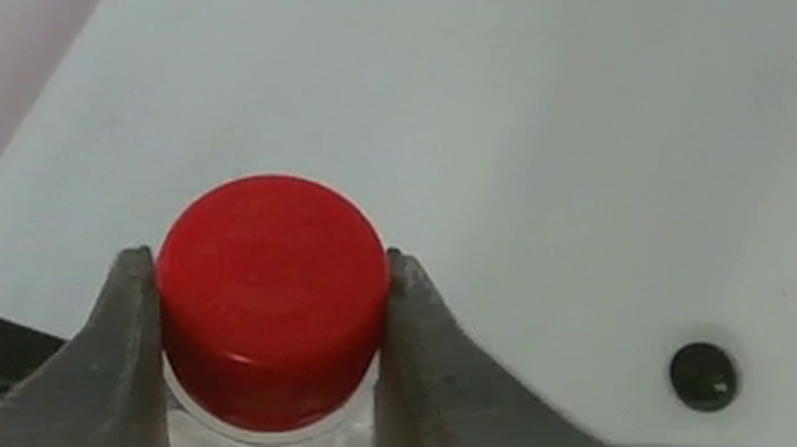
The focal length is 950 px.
<question>How wide do my fingers need to spread to hold the black cap @ (704, 370)?</question>
<answer>Side to side, the width of the black cap @ (704, 370) is about 1.1 inches.</answer>
<question>Determine whether the red cap @ (271, 259) is narrower than 2 inches.</question>
<answer>yes</answer>
<question>So how far away from us is the black cap @ (704, 370) in this picture?</question>
<answer>The depth of the black cap @ (704, 370) is 16.7 inches.</answer>
